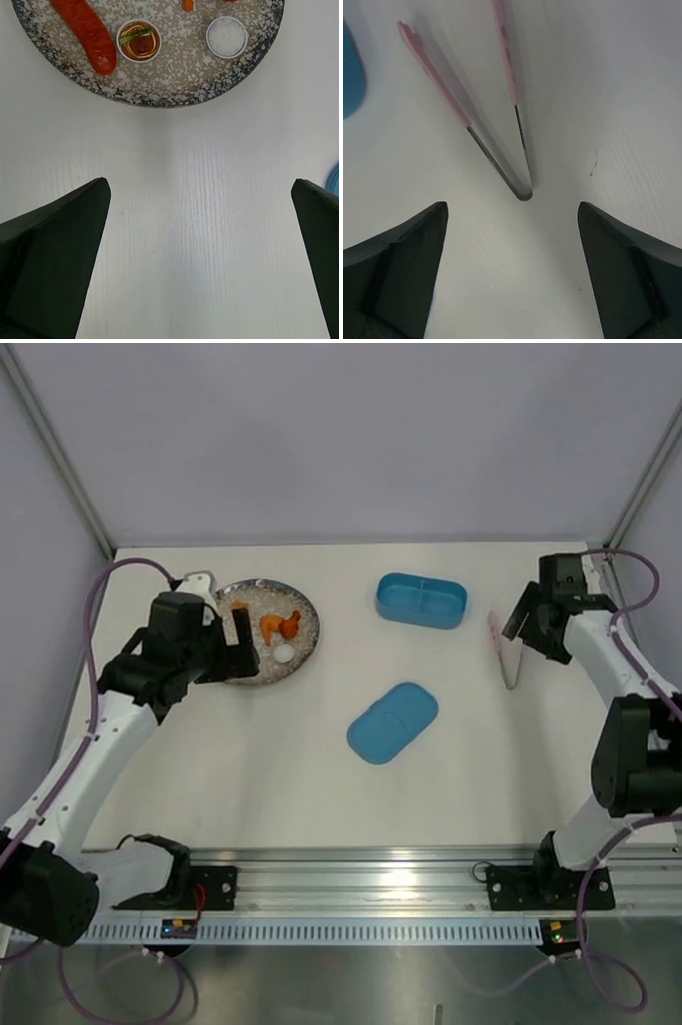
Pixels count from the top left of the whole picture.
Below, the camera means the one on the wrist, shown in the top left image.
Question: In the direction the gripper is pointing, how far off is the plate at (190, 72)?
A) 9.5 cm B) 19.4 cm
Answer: B) 19.4 cm

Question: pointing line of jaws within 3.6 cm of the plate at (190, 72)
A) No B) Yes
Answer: A) No

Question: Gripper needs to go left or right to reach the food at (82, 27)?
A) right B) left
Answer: B) left

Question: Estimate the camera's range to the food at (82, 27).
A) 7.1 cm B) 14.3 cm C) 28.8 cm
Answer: C) 28.8 cm

